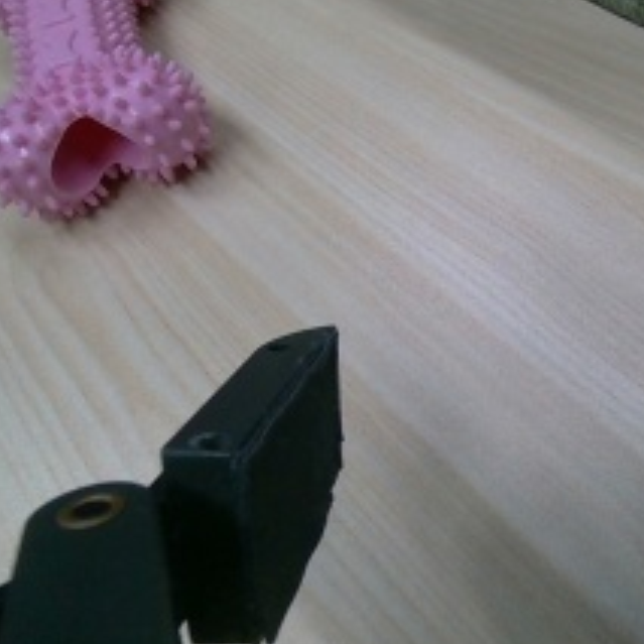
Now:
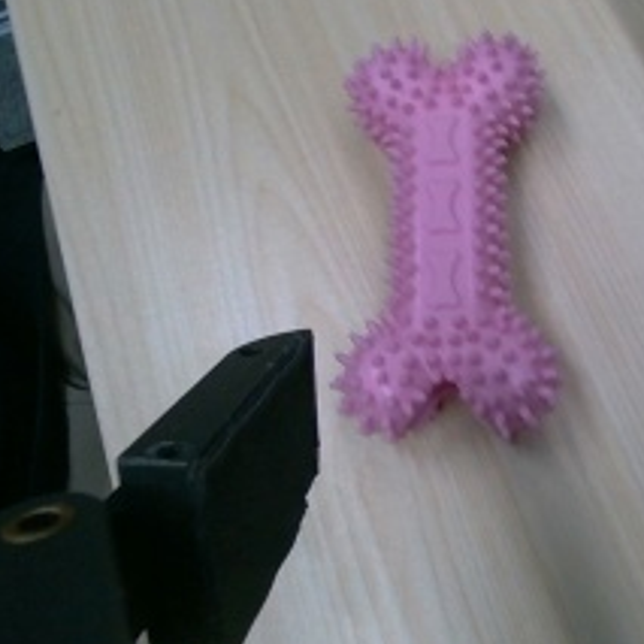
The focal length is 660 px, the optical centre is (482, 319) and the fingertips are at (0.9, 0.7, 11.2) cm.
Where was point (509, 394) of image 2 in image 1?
[151, 115]
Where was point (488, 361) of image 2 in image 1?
[118, 92]
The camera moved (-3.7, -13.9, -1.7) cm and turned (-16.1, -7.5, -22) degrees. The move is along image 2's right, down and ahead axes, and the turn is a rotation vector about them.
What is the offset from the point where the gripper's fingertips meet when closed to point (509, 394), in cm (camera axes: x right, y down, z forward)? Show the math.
Match in image 1: (151, 115)
Lens distortion: small
With the camera's turn undone = (151, 115) rotated by (16.1, 7.5, 22) degrees = (354, -205)
Shift in y = -205 - 394 = -599 px
Pixels from centre = -205 - 319 = -524 px
Depth = (focal length * move down - pixels from centre * move ahead) / shift = (660 * (-13.9) - (-524) * (-1.7)) / (-599) = (-9174 - 890.8) / (-599) = -10064.8 / (-599) = 16.8 cm
Right of the camera = (x - centre x) * depth / focal length = (509 - 482) * 16.8 / 660 = 0.7 cm
Down from the camera = (y - centre y) * depth / focal length = (394 - 319) * 16.8 / 660 = 1.9 cm
Offset = (right, down, depth) - fingertips = (0.7, 1.9, 16.8) - (0.9, 0.7, 11.2) = (-0.2, 1.2, 5.6) cm
Between the fingers? no
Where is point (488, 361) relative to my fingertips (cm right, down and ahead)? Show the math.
Match in image 1: (118, 92)
Lens distortion: small
With the camera's turn undone = (118, 92) rotated by (16.1, 7.5, 22) degrees = (328, -246)
Shift in y = -246 - 361 = -607 px
Pixels from centre = -246 - 319 = -565 px
Depth = (focal length * move down - pixels from centre * move ahead) / shift = (660 * (-13.9) - (-565) * (-1.7)) / (-607) = (-9174 - 960.5) / (-607) = -10134.5 / (-607) = 16.7 cm
Right of the camera = (x - centre x) * depth / focal length = (488 - 482) * 16.7 / 660 = 0.2 cm
Down from the camera = (y - centre y) * depth / focal length = (361 - 319) * 16.7 / 660 = 1.1 cm
Offset = (right, down, depth) - fingertips = (0.2, 1.1, 16.7) - (0.9, 0.7, 11.2) = (-0.7, 0.4, 5.5) cm
Between the fingers? no
